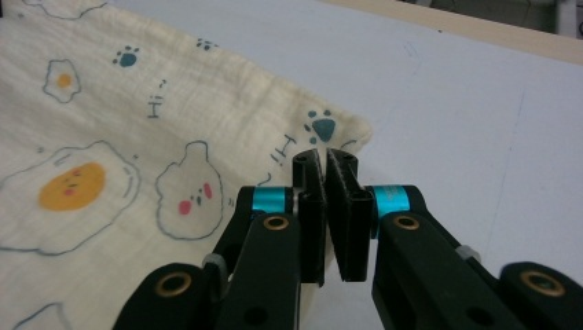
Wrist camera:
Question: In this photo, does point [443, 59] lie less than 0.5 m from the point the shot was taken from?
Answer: Yes

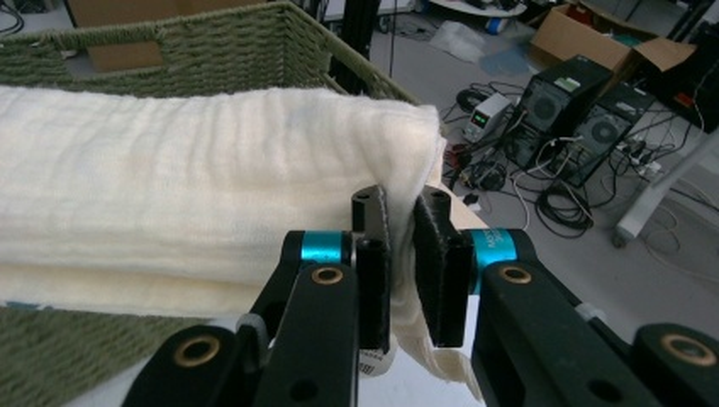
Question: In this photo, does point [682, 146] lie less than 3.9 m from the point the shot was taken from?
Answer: Yes

